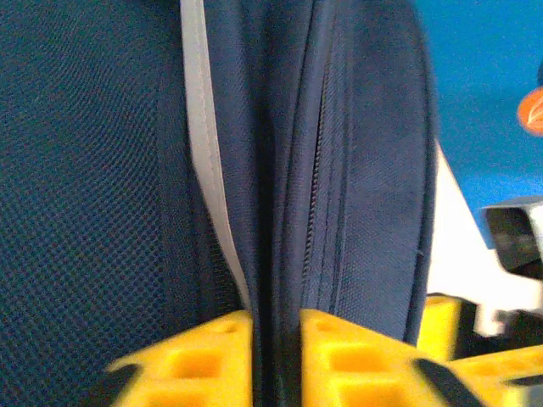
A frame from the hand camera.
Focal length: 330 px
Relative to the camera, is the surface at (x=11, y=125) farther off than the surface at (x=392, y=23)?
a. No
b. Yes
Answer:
a
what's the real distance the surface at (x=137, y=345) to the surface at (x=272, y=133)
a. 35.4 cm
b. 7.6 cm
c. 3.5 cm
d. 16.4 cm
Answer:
b
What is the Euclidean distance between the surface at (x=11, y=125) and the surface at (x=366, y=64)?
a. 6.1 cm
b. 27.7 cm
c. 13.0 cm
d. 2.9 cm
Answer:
c
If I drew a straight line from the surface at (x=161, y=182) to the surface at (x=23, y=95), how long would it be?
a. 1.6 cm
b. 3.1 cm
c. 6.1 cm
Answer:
c
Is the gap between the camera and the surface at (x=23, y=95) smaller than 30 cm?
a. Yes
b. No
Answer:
a
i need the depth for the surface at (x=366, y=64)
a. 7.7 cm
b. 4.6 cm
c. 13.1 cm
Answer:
c
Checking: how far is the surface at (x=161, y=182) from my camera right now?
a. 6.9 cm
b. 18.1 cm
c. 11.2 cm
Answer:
c
